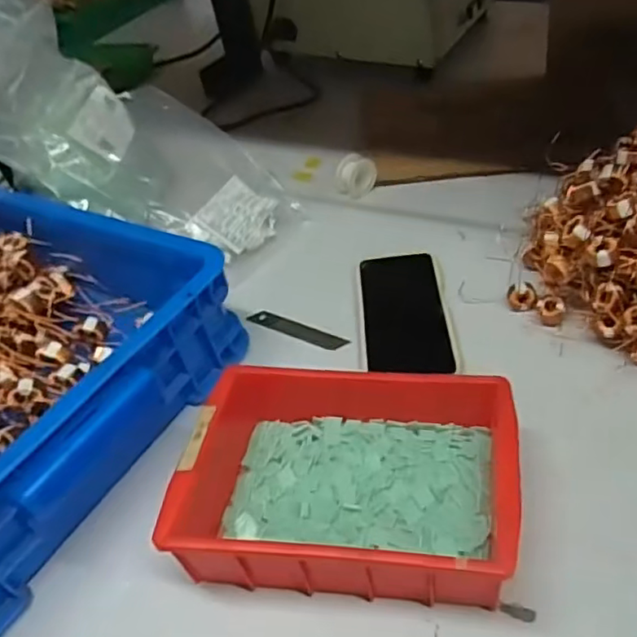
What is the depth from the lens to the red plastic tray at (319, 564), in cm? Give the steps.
Opposite edges: (172, 473), (521, 497)
Actual span across the view ≈ 22.4 cm
Span in pixels = √((521 - 172)² + (497 - 473)²) = 350 px
Focal length ≈ 580 px
Distance = focal length × actual span / span in pixels = 580 × 22.4 / 350 = 37.1 cm
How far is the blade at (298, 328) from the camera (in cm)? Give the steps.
Opposite edges: (252, 314), (343, 346)
Actual span across the view ≈ 8.8 cm
Span in pixels = √((343 - 252)² + (346 - 314)²) = 96 px
Distance = focal length × actual span / span in pixels = 580 × 8.8 / 96 = 53.2 cm
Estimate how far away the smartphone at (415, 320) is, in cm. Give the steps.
Opposite edges: (412, 253), (412, 374)
Actual span across the view ≈ 10.8 cm
Span in pixels = 374 - 253 = 121 px
Distance = focal length × actual span / span in pixels = 580 × 10.8 / 121 = 51.8 cm
